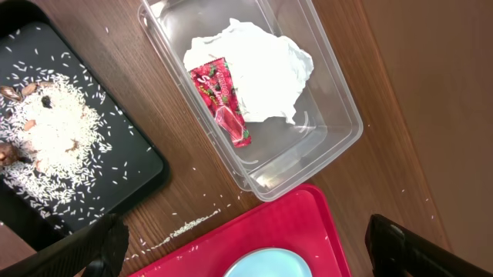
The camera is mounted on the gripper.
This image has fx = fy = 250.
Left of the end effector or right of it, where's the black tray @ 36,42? left
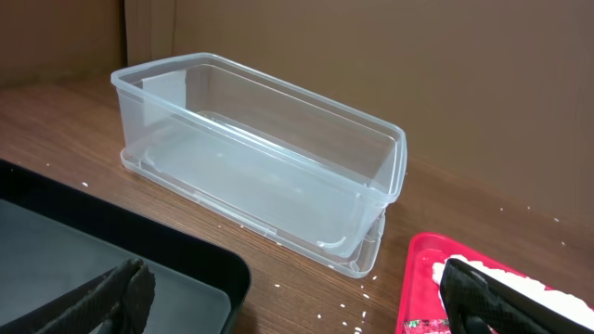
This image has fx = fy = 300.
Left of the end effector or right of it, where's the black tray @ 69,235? left
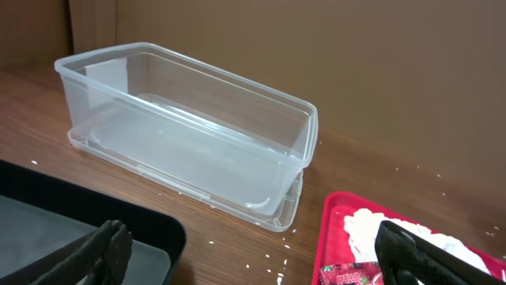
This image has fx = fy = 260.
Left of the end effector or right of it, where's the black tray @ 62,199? left
